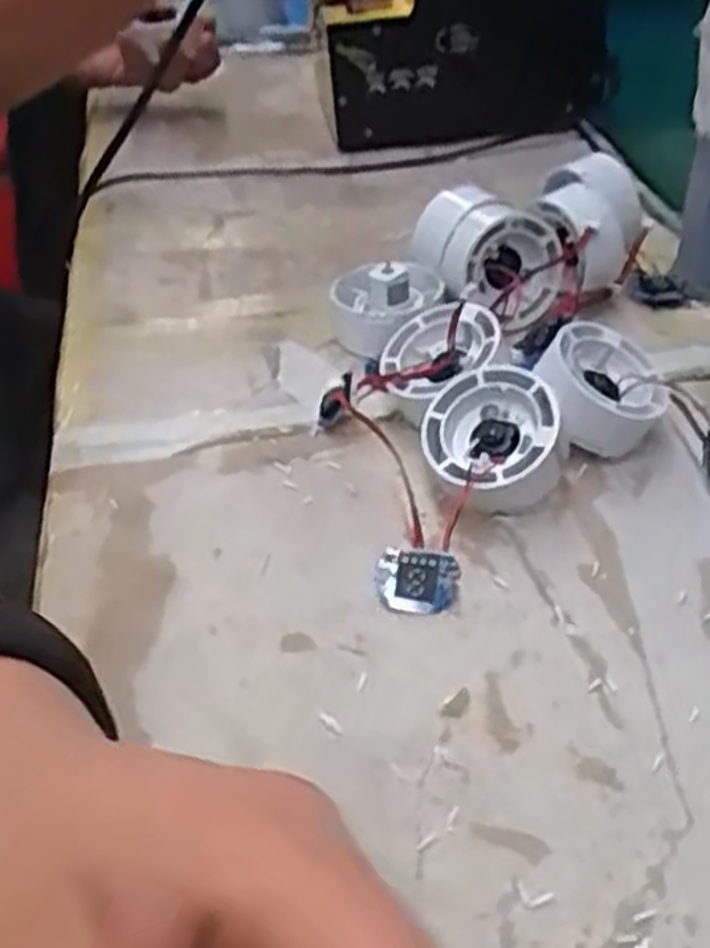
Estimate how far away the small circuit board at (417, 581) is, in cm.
36.5
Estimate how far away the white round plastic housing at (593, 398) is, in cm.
42.1
